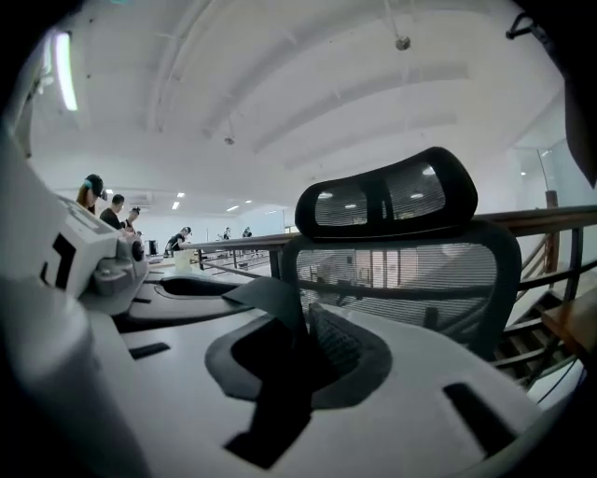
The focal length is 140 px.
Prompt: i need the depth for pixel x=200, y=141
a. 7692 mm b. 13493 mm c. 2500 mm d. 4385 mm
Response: c

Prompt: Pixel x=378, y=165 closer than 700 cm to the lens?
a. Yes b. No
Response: a

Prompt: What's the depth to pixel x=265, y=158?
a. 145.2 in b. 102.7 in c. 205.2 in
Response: a

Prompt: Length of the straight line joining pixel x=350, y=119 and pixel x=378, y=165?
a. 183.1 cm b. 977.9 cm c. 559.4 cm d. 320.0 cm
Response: a

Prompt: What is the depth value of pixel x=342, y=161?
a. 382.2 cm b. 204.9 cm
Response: a

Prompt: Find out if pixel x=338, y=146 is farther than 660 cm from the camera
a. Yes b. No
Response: b

